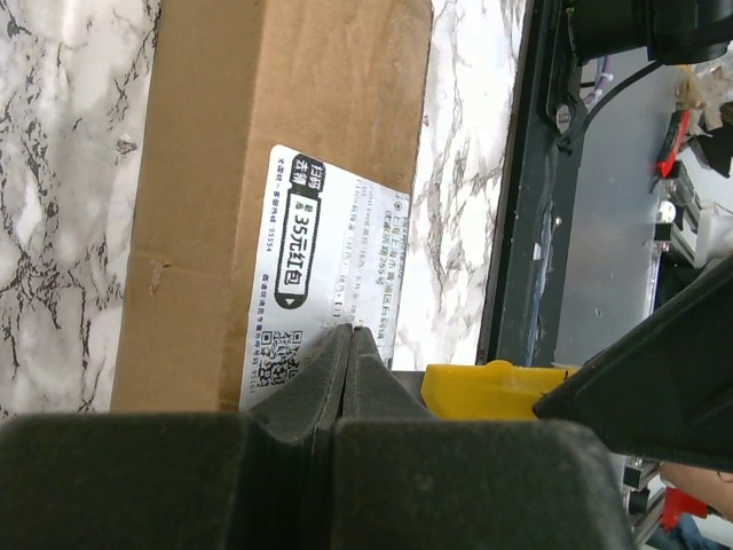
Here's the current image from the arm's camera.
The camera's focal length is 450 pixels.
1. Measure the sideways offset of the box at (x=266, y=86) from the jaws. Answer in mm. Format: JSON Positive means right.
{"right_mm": -22}
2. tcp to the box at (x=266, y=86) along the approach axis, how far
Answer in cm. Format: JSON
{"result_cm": 3.6}
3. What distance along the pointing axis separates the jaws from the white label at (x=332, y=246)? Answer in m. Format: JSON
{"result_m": 0.019}
